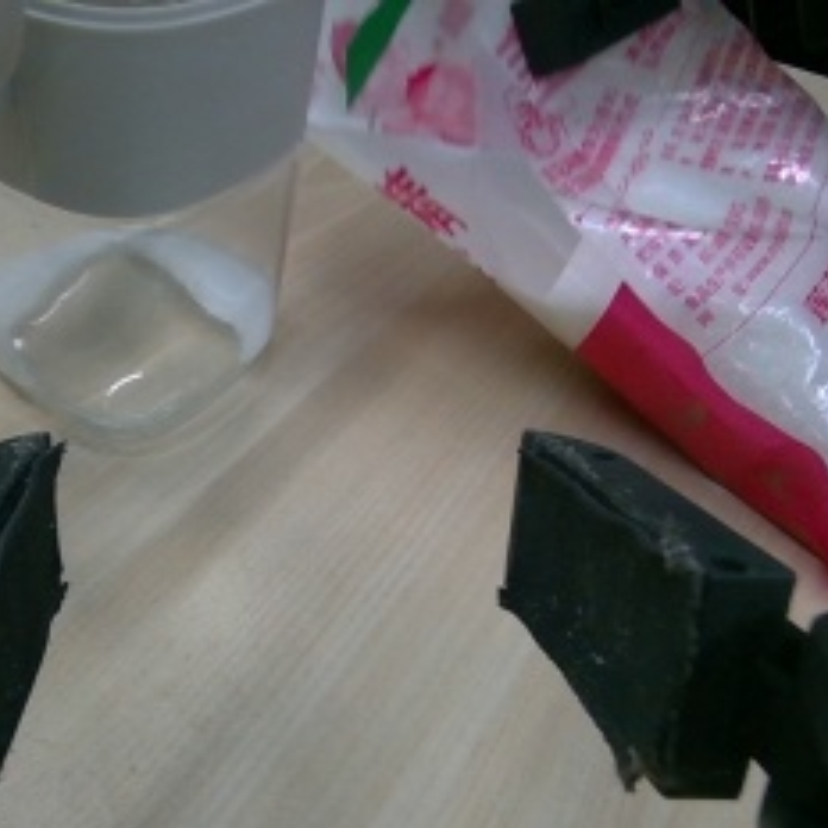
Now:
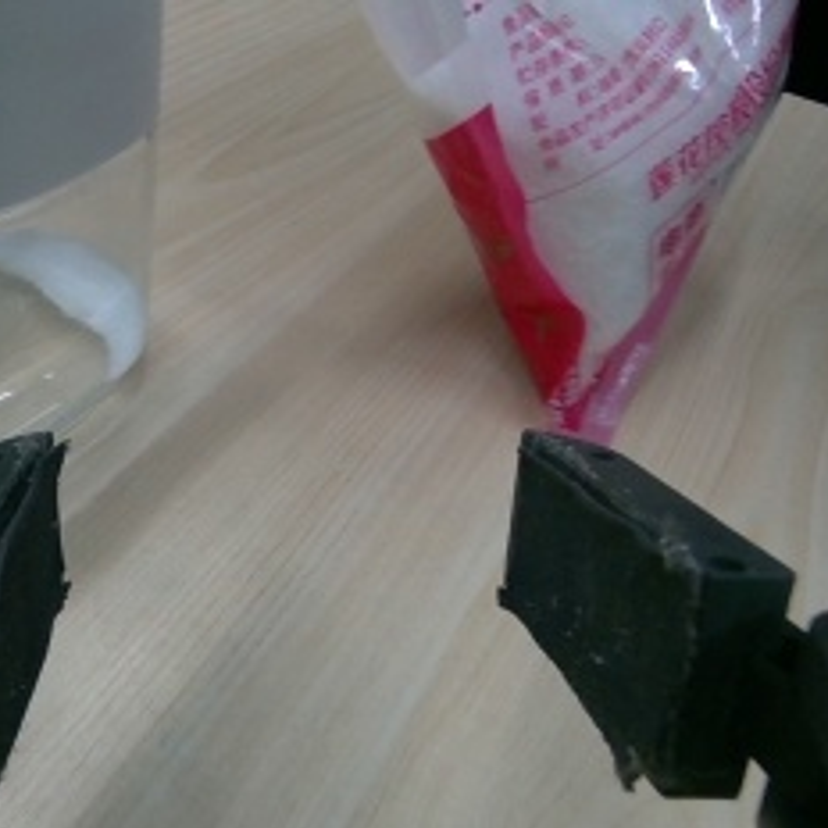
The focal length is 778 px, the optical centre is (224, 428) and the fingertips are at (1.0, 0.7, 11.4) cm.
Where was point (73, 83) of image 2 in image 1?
[243, 107]
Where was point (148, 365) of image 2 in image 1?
[274, 350]
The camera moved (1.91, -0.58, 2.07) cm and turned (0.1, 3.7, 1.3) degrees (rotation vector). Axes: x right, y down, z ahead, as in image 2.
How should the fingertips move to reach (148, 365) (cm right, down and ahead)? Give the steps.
In image 1: (274, 350)
Lens distortion: small
With the camera's turn undone = (274, 350) rotated by (-0.1, -3.7, -1.3) degrees = (222, 351)
Parallax in x = 222 - 148 = 74 px
Pixels from centre = 222 - 224 = -2 px
Depth = (focal length * move right - pixels from centre * move ahead) / parallax = (778 * 1.91 - (-2) * 2.07) / 74 = (1485.98 - (-4.14)) / 74 = 1490.12 / 74 = 20.1 cm
Right of the camera = (x - centre x) * depth / focal length = (148 - 224) * 20.1 / 778 = -2.0 cm
Down from the camera = (y - centre y) * depth / focal length = (365 - 428) * 20.1 / 778 = -1.6 cm
From the fingertips = (right, down, depth) - fingertips = (-2.0, -1.6, 20.1) - (1.0, 0.7, 11.4) = (-3.0, -2.3, 8.7) cm
Between the fingers? no
